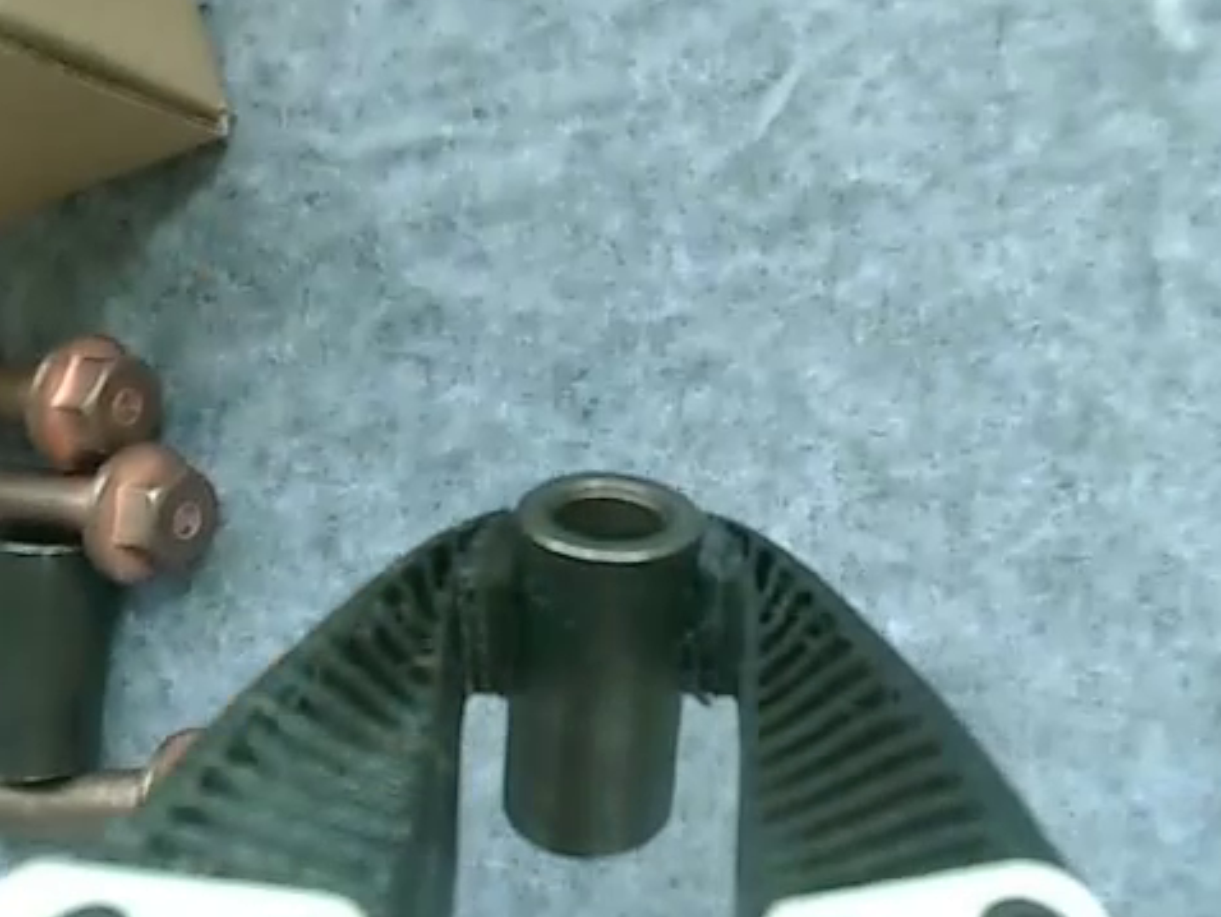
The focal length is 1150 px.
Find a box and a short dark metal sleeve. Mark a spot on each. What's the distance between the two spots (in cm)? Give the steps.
Box: pixel (14, 47), depth ≈ 13.1 cm
Short dark metal sleeve: pixel (570, 759), depth ≈ 11.3 cm
Difference across the image ≈ 9.9 cm
Depth difference = 13.1 − 11.3 = 1.8 cm
Distance = √(difference across the image² + depth difference²) = √(9.9² + 1.8²) = 10.1 cm
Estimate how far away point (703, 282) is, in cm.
16.4
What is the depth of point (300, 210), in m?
0.176
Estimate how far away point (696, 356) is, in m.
0.163
